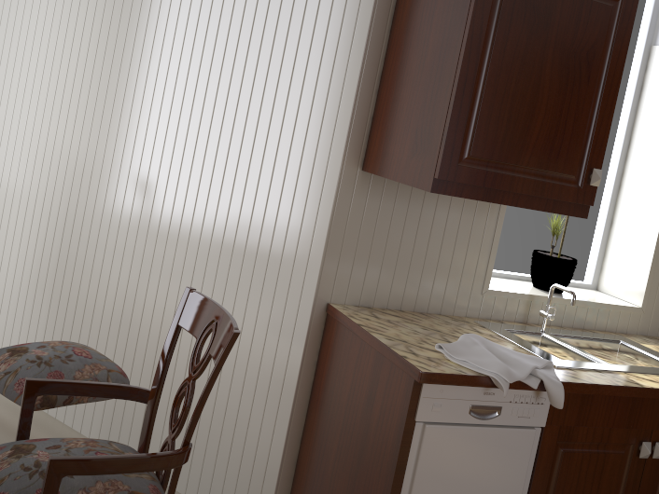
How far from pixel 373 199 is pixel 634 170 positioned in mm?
1268

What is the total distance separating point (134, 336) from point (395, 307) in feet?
3.33

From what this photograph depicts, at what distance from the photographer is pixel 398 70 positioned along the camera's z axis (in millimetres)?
2505

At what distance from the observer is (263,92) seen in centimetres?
278

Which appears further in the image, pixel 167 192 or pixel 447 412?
pixel 167 192

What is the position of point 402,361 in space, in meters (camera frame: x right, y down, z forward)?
(0.19, 0.30, 2.25)

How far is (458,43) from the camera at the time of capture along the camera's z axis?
2.21 metres

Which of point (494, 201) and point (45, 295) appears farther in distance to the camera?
point (45, 295)

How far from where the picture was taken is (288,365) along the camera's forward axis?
274cm

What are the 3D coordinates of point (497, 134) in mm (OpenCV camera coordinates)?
(467, -312, 2286)

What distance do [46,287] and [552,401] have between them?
2118 millimetres

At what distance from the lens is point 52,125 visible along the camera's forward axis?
3400 millimetres

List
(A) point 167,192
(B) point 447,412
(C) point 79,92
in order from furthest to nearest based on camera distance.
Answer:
(C) point 79,92 → (A) point 167,192 → (B) point 447,412

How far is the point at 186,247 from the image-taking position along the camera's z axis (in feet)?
9.80

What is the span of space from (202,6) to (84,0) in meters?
0.66

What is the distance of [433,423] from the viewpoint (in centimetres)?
225

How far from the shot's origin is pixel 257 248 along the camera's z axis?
9.22ft

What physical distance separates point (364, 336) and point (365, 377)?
116 mm

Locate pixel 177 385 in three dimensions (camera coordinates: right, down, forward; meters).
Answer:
(-0.55, 0.50, 3.02)

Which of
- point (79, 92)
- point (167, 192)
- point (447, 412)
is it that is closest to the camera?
point (447, 412)

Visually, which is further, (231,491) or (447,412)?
(231,491)

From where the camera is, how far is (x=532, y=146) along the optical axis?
7.68 ft

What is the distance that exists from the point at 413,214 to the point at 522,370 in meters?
0.68
